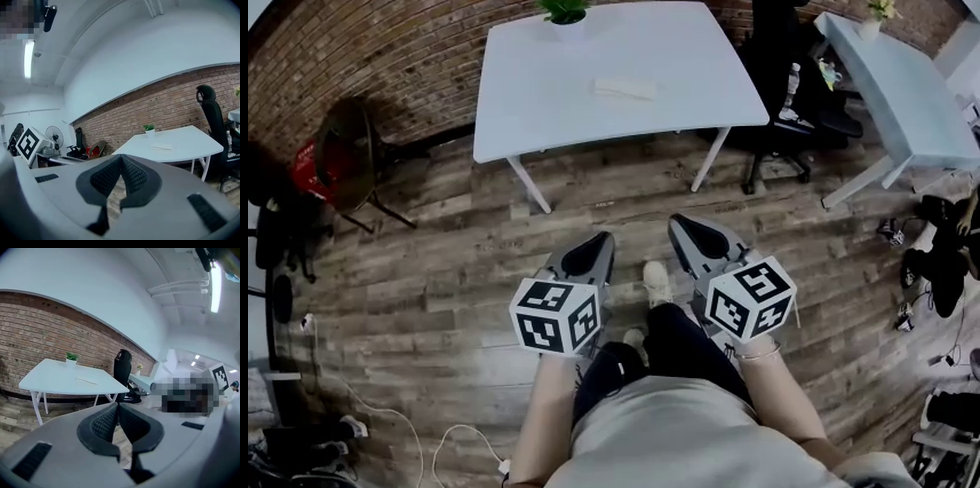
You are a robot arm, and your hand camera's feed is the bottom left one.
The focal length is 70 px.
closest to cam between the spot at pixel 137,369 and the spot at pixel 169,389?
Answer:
The spot at pixel 169,389.
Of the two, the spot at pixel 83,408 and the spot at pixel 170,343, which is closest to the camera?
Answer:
The spot at pixel 83,408.
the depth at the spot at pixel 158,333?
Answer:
6 ft.
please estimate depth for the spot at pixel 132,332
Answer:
4 ft.
